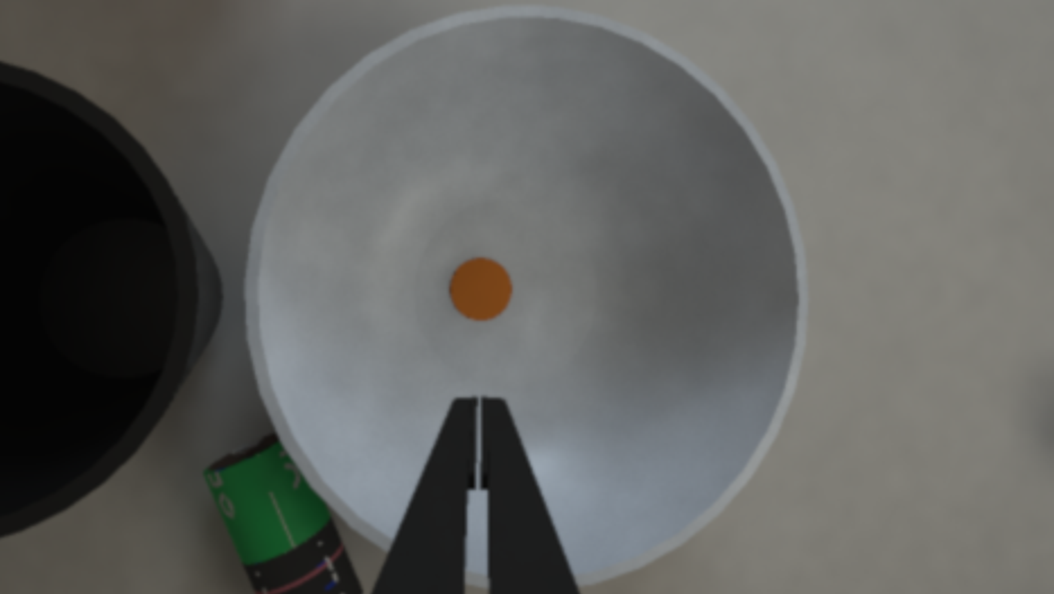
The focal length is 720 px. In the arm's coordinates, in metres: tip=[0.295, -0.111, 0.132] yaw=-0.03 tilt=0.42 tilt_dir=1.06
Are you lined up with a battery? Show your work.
Battery: at (285, 540)
Spot straight below the gripper: (443, 378)
Offset right in the image ≈ -0.045 m
Offset up in the image ≈ -0.039 m
Image right, in the arm's axes = (cos(yaw), sin(yaw)) = (cos(-0.03), sin(-0.03)) = (1.000, -0.030)
Image up, in the arm's axes = (-sin(yaw), cos(yaw)) = (0.030, 1.000)
Move = offset right × image right + offset up × image up = -0.045 × (1.000, -0.030) + (-0.039) × (0.030, 1.000) = (-0.046, -0.038) m
New position = tip + move = (0.295, -0.111) + (-0.046, -0.038) = (0.249, -0.149) m
Length of the move = √((-0.046)² + (-0.038)²) = 0.060 m
Lined up (within 0.02 m)? 0.060 ≥ 0.02, so no
